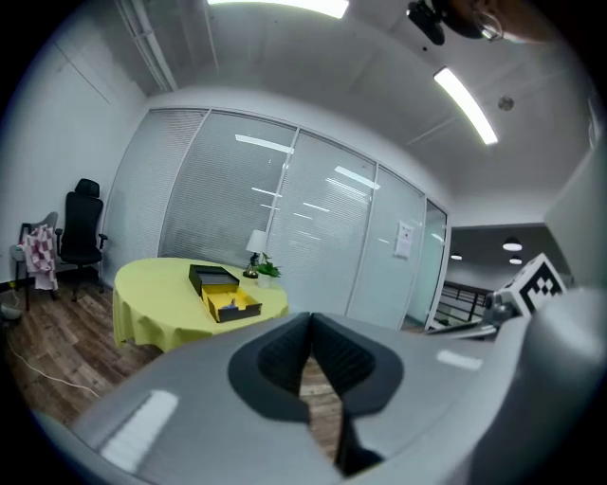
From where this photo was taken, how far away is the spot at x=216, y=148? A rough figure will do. Roughly 1.2 meters.
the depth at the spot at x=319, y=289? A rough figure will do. Roughly 1.5 meters.
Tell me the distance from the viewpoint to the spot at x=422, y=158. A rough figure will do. Roughly 2.0 meters.
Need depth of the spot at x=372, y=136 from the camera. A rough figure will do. Roughly 1.7 meters.
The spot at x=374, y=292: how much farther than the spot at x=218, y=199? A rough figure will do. Roughly 0.5 meters.
